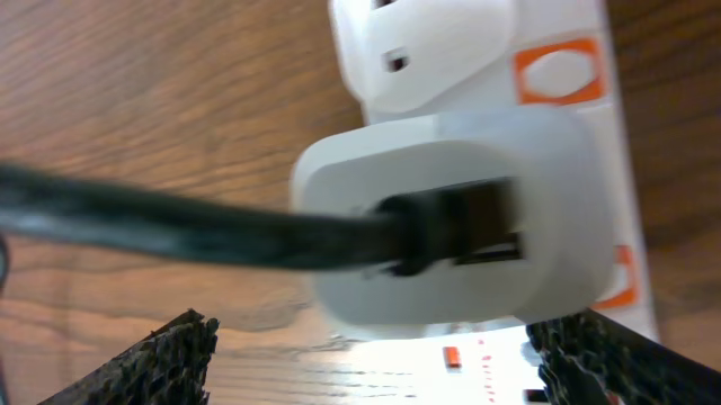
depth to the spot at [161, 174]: 18 centimeters
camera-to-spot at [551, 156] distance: 7 centimeters
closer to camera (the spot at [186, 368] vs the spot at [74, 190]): The spot at [74, 190]
